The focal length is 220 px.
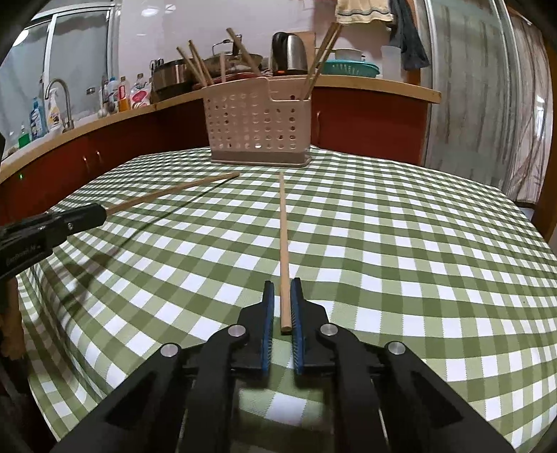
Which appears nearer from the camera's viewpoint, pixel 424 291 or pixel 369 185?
pixel 424 291

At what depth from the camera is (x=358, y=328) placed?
104 millimetres

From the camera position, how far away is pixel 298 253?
161 millimetres

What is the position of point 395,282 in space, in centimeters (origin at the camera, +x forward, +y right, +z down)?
(12.8, 7.8, 3.7)

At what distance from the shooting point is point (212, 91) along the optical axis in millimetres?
308

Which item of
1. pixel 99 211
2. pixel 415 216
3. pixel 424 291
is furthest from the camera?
pixel 415 216

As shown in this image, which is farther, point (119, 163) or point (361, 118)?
point (119, 163)

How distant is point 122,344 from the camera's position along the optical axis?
0.302ft

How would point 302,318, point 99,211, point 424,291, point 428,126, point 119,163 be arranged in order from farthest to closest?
point 428,126, point 119,163, point 99,211, point 424,291, point 302,318

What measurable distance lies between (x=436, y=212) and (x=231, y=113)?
32.8 cm

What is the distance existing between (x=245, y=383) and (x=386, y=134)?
0.687 m

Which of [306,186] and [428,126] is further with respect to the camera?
[428,126]

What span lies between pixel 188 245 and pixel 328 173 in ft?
0.724

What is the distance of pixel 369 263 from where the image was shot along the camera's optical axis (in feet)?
0.483

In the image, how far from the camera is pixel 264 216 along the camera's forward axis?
0.210m

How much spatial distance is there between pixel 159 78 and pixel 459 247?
4.264 ft

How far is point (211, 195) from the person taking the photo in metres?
0.262

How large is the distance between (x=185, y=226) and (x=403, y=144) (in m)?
0.641

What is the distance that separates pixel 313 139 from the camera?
0.665 metres

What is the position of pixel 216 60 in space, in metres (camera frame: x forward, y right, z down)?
(0.762, -0.283, -0.760)

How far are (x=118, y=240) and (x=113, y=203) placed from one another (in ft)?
0.438

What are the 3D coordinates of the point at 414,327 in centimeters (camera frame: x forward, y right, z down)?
(9.8, 7.8, 5.7)

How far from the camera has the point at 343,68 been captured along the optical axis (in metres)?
0.706
